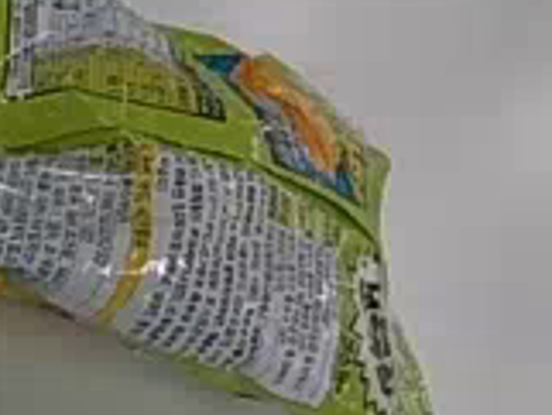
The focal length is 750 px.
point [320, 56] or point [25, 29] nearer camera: point [25, 29]
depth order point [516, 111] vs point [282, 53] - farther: point [516, 111]
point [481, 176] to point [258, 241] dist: 25 cm
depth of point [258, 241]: 22 cm
